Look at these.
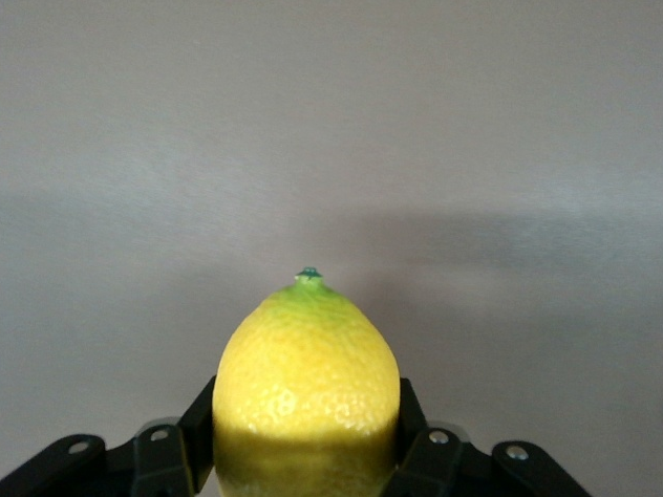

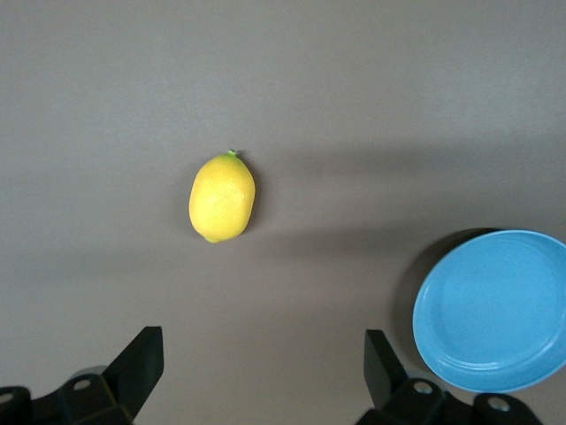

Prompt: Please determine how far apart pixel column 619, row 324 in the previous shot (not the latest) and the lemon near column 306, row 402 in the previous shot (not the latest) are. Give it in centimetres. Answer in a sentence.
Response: From pixel column 619, row 324 in the previous shot (not the latest) to the lemon near column 306, row 402 in the previous shot (not the latest) it is 21 cm.

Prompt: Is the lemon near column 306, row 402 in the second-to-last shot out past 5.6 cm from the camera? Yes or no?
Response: yes

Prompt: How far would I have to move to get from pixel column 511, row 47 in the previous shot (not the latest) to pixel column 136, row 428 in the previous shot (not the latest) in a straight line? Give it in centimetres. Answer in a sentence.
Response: The direct distance between pixel column 511, row 47 in the previous shot (not the latest) and pixel column 136, row 428 in the previous shot (not the latest) works out to 31 cm.

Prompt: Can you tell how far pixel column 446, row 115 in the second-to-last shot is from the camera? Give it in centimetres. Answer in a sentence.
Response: The depth of pixel column 446, row 115 in the second-to-last shot is 22 cm.

